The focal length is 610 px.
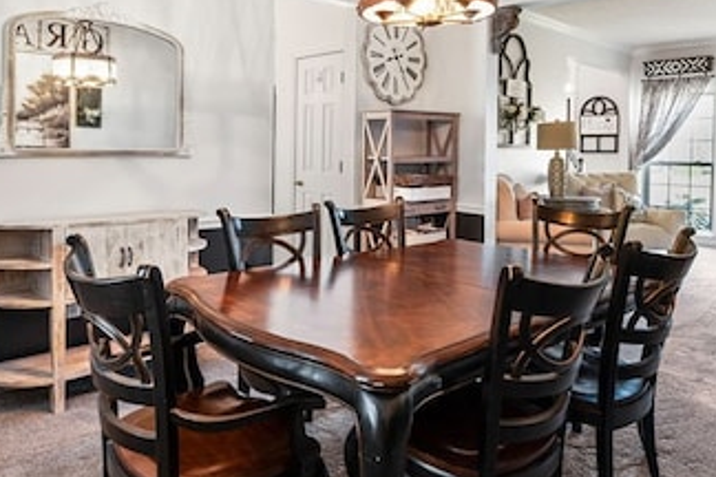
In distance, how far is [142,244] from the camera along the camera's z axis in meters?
3.01

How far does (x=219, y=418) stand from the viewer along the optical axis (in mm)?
1487

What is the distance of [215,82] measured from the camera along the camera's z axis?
11.9 ft

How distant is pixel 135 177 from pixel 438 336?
7.74 feet

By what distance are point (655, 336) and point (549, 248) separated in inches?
42.4

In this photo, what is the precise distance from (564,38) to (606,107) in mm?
1531

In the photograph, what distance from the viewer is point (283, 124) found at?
5452mm

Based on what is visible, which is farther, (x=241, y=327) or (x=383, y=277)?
(x=383, y=277)

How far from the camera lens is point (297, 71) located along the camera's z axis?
545cm

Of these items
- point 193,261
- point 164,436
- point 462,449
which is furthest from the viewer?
point 193,261

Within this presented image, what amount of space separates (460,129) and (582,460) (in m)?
2.93

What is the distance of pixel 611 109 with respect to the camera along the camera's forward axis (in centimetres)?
843

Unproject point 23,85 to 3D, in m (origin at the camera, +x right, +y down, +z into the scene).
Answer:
(-1.68, -0.77, 2.84)

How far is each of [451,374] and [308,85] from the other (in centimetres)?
418

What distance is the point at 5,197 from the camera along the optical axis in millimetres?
2870

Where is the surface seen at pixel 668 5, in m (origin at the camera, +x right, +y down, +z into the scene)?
(3.06, -2.35, 6.09)

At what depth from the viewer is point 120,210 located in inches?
129

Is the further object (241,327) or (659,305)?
(659,305)

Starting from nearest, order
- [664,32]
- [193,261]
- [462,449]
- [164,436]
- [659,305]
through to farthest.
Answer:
[164,436], [462,449], [659,305], [193,261], [664,32]

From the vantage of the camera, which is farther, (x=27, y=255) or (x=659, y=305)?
(x=27, y=255)

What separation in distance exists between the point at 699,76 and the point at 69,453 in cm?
848

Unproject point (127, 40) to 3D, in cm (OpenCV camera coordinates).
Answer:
(-130, -111, 318)

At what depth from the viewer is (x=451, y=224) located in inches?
196
